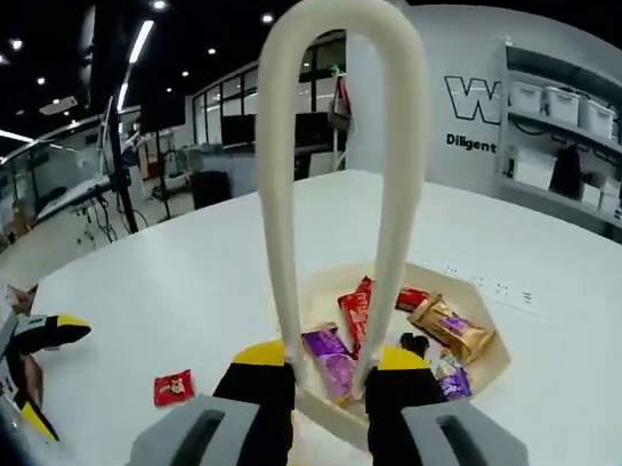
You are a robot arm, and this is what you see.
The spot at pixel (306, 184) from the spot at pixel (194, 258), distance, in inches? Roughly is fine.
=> Around 20 inches, point to point.
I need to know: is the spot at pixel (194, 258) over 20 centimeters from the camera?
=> yep
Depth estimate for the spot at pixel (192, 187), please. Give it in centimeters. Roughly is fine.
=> The camera is 248 centimeters from the spot at pixel (192, 187).
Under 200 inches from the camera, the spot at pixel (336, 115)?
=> yep
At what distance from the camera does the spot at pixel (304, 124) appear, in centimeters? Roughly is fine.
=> Around 316 centimeters.
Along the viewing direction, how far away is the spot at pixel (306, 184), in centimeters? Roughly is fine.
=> Somewhere near 79 centimeters.
